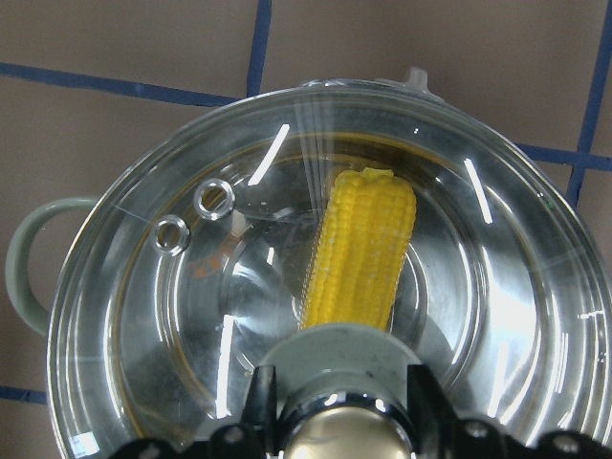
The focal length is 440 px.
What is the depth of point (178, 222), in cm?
23.4
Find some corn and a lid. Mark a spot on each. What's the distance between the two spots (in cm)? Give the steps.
Corn: at (368, 222), depth ≈ 23.0 cm
Lid: at (185, 268), depth ≈ 26.4 cm
Difference in the image plane ≈ 10.7 cm
Depth difference = 26.4 − 23.0 = 3.4 cm
Distance = √(difference in the image plane² + depth difference²) = √(10.7² + 3.4²) = 11.2 cm
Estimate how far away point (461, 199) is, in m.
0.24
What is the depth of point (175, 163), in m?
0.21
